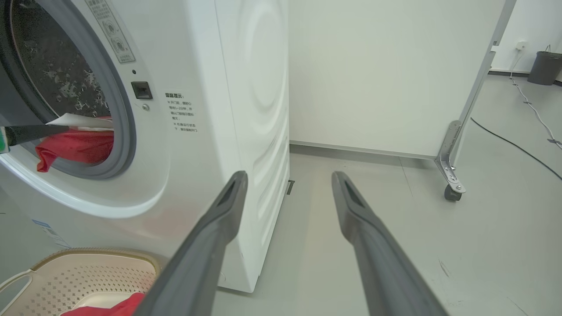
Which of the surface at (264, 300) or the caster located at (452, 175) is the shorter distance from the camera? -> the surface at (264, 300)
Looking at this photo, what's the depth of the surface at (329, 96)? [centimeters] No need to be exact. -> 79 centimeters
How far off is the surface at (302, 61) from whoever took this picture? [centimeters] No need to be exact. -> 74 centimeters
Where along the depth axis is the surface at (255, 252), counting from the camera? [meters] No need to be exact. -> 0.47 meters
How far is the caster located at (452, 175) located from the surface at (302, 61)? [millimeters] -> 669 millimeters
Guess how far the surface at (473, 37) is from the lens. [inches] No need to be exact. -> 23 inches
